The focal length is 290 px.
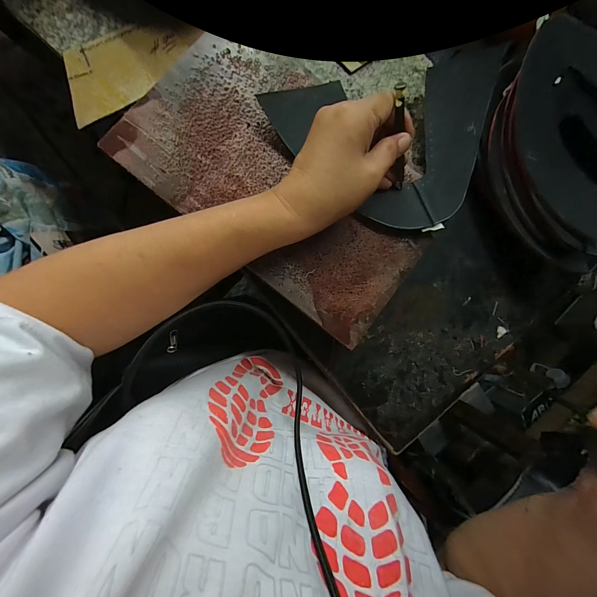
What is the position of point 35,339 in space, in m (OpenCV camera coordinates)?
(-0.153, 0.024, 0.167)

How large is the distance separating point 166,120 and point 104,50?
96mm

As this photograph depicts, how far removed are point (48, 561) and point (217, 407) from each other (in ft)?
0.383

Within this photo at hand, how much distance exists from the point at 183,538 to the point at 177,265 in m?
0.156

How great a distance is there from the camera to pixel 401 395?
30.9 cm

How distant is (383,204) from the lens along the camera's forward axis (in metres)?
0.271

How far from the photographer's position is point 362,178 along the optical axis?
0.206 metres

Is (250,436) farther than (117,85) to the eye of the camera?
No

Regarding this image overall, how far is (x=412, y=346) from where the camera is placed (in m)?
0.313

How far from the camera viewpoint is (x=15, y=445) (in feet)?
0.446

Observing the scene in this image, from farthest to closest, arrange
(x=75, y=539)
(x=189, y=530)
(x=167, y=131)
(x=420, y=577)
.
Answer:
1. (x=167, y=131)
2. (x=420, y=577)
3. (x=189, y=530)
4. (x=75, y=539)

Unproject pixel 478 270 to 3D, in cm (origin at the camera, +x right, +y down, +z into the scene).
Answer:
(20.4, -3.2, 32.7)

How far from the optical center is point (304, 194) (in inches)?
8.06

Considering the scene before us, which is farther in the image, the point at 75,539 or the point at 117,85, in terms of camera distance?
the point at 117,85

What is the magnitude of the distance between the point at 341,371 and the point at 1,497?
248mm

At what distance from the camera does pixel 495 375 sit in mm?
922

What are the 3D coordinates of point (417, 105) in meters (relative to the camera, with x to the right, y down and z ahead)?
(0.127, -0.206, 0.308)

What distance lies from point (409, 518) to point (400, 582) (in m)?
0.059

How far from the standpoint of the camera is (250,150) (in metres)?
0.260

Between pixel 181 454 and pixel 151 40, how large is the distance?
0.351 meters

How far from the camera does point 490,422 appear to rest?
2.079 feet

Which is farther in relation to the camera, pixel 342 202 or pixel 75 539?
pixel 342 202

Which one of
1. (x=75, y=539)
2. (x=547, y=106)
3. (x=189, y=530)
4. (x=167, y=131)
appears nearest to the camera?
(x=75, y=539)
